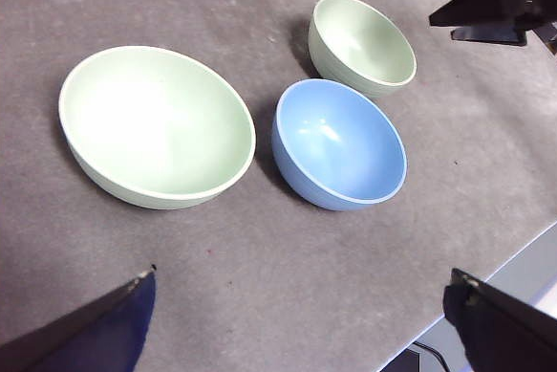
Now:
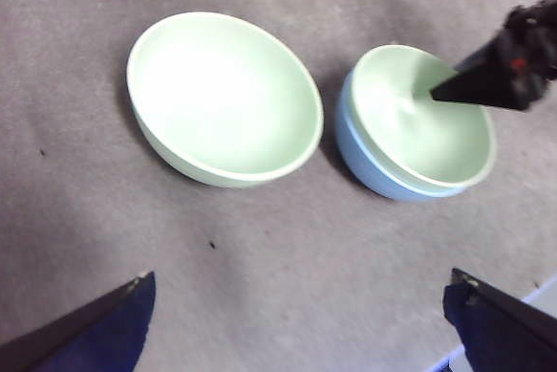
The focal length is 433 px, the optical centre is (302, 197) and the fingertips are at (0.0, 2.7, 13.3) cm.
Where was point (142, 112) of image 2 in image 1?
[76, 143]
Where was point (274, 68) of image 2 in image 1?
[208, 94]
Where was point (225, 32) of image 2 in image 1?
[157, 63]
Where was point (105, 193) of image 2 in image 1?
[43, 224]
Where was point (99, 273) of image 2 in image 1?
[39, 302]
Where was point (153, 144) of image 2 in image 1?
[89, 174]
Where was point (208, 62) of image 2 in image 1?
[143, 93]
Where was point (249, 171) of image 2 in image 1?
[189, 191]
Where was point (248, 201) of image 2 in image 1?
[189, 222]
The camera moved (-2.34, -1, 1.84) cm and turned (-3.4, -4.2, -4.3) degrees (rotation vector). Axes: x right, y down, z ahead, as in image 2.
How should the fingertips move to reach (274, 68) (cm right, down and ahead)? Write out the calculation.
In image 1: (208, 94)
Lens distortion: small
Without the rotation = (208, 94) rotated by (3.4, 4.2, 4.3) degrees = (248, 62)
Parallax in x = 248 − 274 = -26 px
Pixels from centre = 248 − 302 = -54 px
Depth = (focal length × move right − pixels from centre × move ahead) ÷ parallax = (433 × (-2.34) − (-54) × 1.84) ÷ (-26) = (-1013.22 − (-99.36)) ÷ (-26) = -913.86 ÷ (-26) = 35.1 cm
Right of the camera = (x − centre x) × depth ÷ focal length = (274 − 302) × 35.1 ÷ 433 = -2.3 cm
Down from the camera = (y − centre y) × depth ÷ focal length = (68 − 197) × 35.1 ÷ 433 = -10.5 cm
From the fingertips = (right, down, depth) − fingertips = (-2.3, -10.5, 35.1) − (0.0, 2.7, 13.3) = (-2.3, -13.2, 21.8) cm
Between the fingers? no
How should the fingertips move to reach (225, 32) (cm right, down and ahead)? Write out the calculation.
In image 1: (157, 63)
Lens distortion: small
Without the rotation = (157, 63) rotated by (3.4, 4.2, 4.3) degrees = (200, 28)
Parallax in x = 200 − 225 = -25 px
Pixels from centre = 200 − 302 = -102 px
Depth = (focal length × move right − pixels from centre × move ahead) ÷ parallax = (433 × (-2.34) − (-102) × 1.84) ÷ (-25) = (-1013.22 − (-187.68)) ÷ (-25) = -825.54 ÷ (-25) = 33.0 cm
Right of the camera = (x − centre x) × depth ÷ focal length = (225 − 302) × 33.0 ÷ 433 = -5.9 cm
Down from the camera = (y − centre y) × depth ÷ focal length = (32 − 197) × 33.0 ÷ 433 = -12.6 cm
From the fingertips = (right, down, depth) − fingertips = (-5.9, -12.6, 33.0) − (0.0, 2.7, 13.3) = (-5.9, -15.3, 19.7) cm
Between the fingers? no
